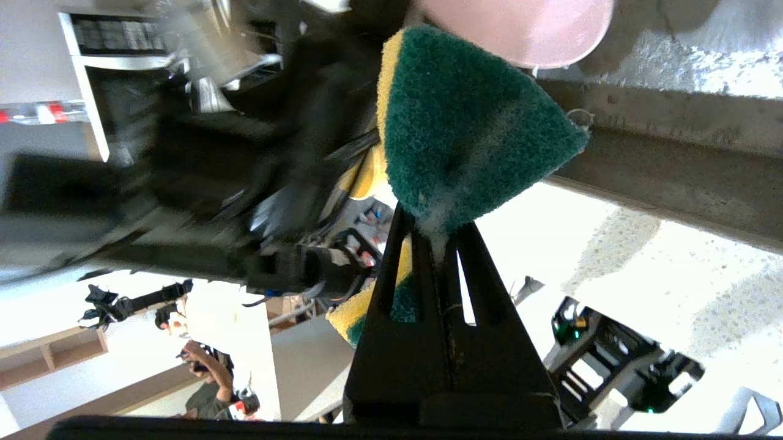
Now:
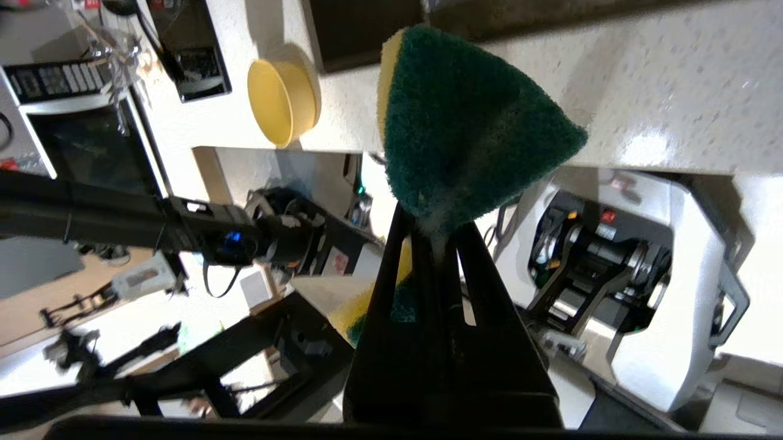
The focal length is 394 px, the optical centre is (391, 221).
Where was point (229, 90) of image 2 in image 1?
hidden
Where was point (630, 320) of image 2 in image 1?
[644, 395]
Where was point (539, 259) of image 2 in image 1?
[566, 313]
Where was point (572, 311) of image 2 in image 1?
[594, 384]
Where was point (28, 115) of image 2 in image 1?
[86, 67]
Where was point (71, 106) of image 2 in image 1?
[128, 63]
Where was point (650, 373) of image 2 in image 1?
out of view
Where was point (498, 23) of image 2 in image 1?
[615, 119]
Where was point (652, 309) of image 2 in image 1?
[673, 396]
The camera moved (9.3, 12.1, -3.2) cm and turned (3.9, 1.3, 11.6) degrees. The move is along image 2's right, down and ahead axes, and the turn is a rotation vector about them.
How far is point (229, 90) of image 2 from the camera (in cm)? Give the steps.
Match in image 1: hidden, so can't triangulate
Estimated depth ≈ 72.3 cm
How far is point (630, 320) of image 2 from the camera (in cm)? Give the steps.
Match in image 1: (644, 395)
Lens distortion: small
With the camera's turn undone = (644, 395) rotated by (-3.9, -1.3, -11.6) degrees = (671, 370)
Shift in y = 370 - 320 = 50 px
Pixels from centre = 370 - 221 = 149 px
Depth = (focal length · move down - pixels from centre · move ahead) / shift = (394 · 12.1 - 149 · (-3.2)) / 50 = (4767.4 - (-476.8)) / 50 = 5244.2 / 50 = 104.9 cm
